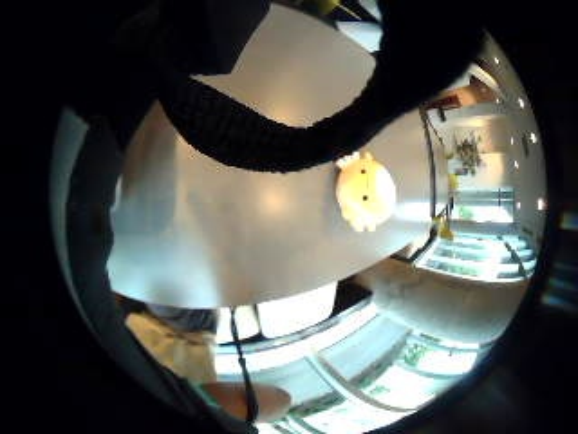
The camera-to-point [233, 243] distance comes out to 14.8 cm.
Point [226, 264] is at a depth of 14.9 cm.
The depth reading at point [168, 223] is 12.1 cm.
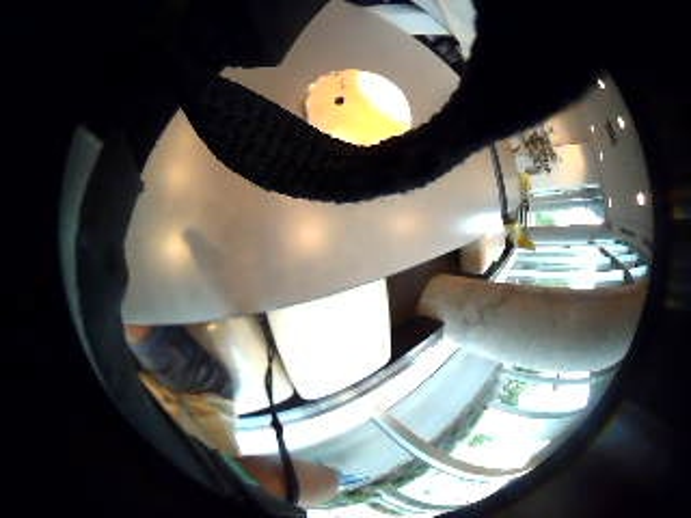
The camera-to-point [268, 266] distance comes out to 14.0 cm.
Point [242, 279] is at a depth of 13.3 cm.
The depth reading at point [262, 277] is 13.9 cm.
